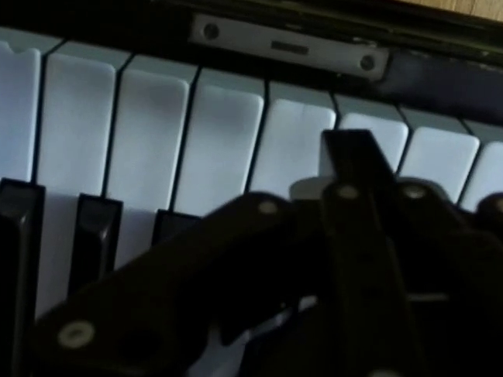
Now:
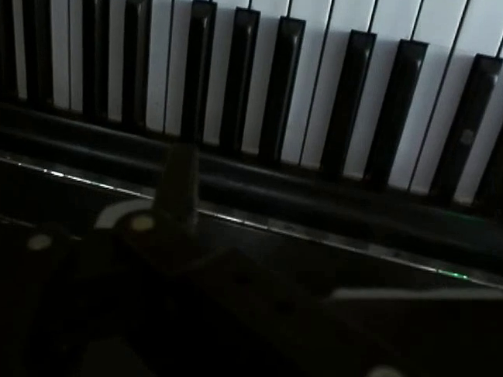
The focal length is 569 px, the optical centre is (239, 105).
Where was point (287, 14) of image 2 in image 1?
[170, 206]
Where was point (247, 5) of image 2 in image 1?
[100, 190]
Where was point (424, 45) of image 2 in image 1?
hidden
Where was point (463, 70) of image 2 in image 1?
hidden
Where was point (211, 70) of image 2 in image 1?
[37, 291]
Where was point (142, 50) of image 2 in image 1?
out of view
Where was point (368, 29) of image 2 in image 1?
hidden
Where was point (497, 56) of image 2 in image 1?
hidden
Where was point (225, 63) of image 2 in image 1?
[63, 280]
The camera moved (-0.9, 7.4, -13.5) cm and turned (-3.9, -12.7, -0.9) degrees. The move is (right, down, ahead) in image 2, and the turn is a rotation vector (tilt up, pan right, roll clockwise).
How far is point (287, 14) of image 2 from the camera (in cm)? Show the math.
Same point in image 1: (170, 206)
Lens distortion: small
Without the rotation = (170, 206) rotated by (3.9, 12.7, 0.9) degrees = (295, 166)
Parallax in y = 166 - 14 = 152 px
Pixels from centre = 166 - 105 = 61 px
Depth = (focal length * move down - pixels from centre * move ahead) / parallax = (569 * 7.4 - 61 * (-13.5)) / 152 = (4210.6 - (-823.5)) / 152 = 5034.1 / 152 = 33.1 cm
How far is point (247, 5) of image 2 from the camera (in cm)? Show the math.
Same point in image 1: (100, 190)
Lens distortion: small
Without the rotation = (100, 190) rotated by (3.9, 12.7, 0.9) degrees = (228, 148)
Parallax in y = 148 - 5 = 143 px
Pixels from centre = 148 - 105 = 43 px
Depth = (focal length * move down - pixels from centre * move ahead) / parallax = (569 * 7.4 - 43 * (-13.5)) / 143 = (4210.6 - (-580.5)) / 143 = 4791.1 / 143 = 33.5 cm
